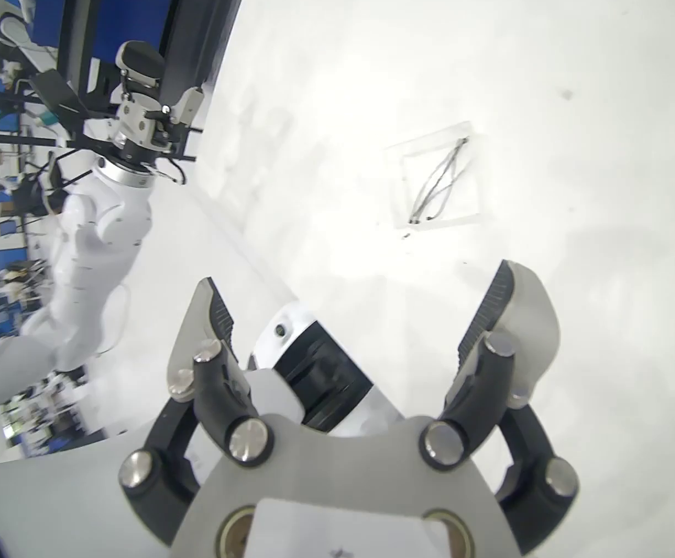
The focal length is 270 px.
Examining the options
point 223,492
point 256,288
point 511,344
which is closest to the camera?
point 223,492

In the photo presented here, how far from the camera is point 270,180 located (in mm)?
433

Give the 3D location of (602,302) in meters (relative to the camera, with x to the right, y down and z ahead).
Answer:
(0.247, 0.022, 0.229)

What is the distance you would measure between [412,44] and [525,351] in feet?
1.146

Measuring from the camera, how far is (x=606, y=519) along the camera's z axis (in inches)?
10.00

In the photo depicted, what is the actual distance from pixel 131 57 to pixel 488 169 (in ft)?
1.576

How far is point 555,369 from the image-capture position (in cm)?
26.2

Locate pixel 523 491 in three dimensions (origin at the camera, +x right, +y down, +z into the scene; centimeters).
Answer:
(4.7, 5.4, 6.4)

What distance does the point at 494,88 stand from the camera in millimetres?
240

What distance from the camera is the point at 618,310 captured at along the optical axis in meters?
0.223

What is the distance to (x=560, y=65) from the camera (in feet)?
0.677

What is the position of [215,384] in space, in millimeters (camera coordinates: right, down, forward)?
(-33, 29, 74)

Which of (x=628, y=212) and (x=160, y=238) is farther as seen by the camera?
(x=160, y=238)

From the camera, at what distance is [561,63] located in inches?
8.10

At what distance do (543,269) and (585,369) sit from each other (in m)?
0.107

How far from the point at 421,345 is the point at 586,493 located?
23.4 cm

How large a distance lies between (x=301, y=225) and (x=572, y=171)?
1.085 feet

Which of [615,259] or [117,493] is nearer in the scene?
[615,259]

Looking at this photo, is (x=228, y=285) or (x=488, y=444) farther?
(x=228, y=285)

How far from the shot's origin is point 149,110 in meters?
0.320

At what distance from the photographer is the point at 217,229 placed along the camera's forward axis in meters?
1.668

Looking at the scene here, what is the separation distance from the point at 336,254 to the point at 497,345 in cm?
31.8

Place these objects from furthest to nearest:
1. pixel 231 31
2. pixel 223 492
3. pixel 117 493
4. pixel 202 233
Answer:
1. pixel 202 233
2. pixel 231 31
3. pixel 117 493
4. pixel 223 492
